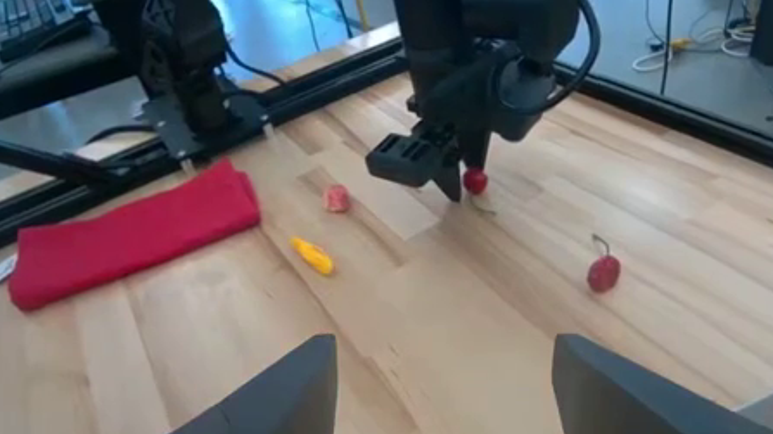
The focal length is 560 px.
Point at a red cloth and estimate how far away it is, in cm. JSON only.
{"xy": [83, 253], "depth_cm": 55.1}
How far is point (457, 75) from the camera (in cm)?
42.8
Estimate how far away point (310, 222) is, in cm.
54.8
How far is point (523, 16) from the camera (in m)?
0.367
